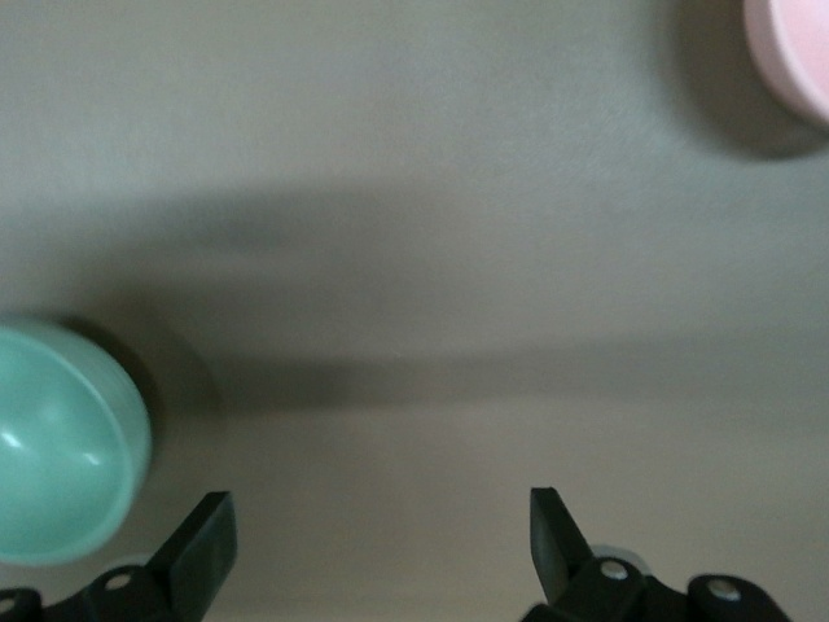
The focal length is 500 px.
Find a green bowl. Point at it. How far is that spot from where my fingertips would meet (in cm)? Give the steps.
Where the fingertips would meet: pixel (384, 495), depth ≈ 16.4 cm
Green bowl: pixel (75, 441), depth ≈ 28.5 cm
Forward = object depth − fingertip depth = 28.5 − 16.4 = 12.1 cm
Right of the fingertips ≈ -18.5 cm
Down from the fingertips ≈ 1.4 cm
Distance = √(forward² + right² + down²) = √(12.1² + (-18.5)² + 1.4²) = 22.1 cm
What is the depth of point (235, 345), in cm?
28.7
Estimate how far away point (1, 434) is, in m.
0.282
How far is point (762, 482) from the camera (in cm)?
28.8
